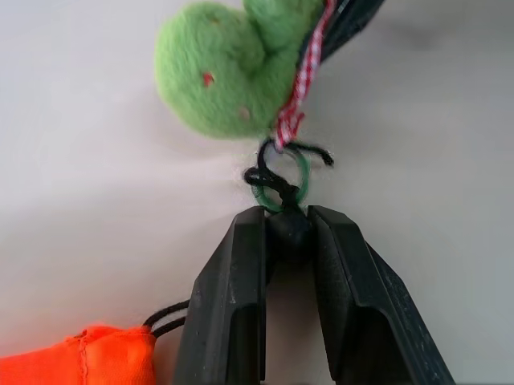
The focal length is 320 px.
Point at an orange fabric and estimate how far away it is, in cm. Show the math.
Pixel: (104, 356)
Edges: (17, 355), (152, 355)
Size in the image = 152 - 17 = 135 px
Physical size ~ 3.2 cm
Distance from the camera = focal length * physical size / size in the image = 320 * 3.2 / 135 = 7.6 cm
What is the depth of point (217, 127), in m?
0.086
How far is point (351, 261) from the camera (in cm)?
6.8
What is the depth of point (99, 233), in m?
0.100
